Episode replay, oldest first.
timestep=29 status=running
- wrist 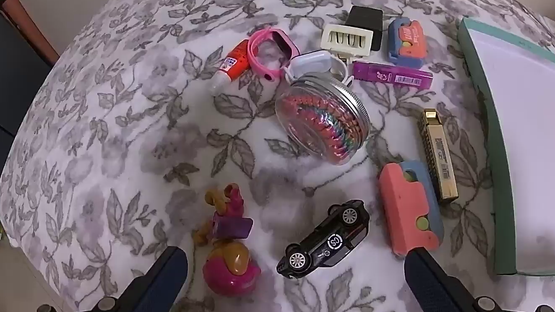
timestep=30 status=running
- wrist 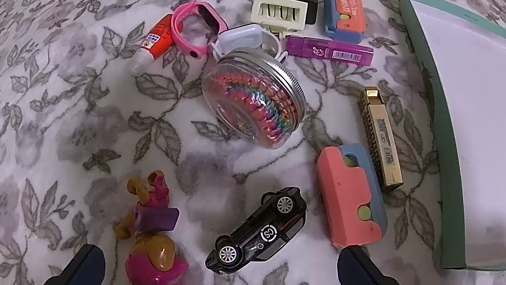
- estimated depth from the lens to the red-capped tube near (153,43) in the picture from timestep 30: 24.1 cm
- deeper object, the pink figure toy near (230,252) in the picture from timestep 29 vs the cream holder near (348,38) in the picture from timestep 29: The cream holder
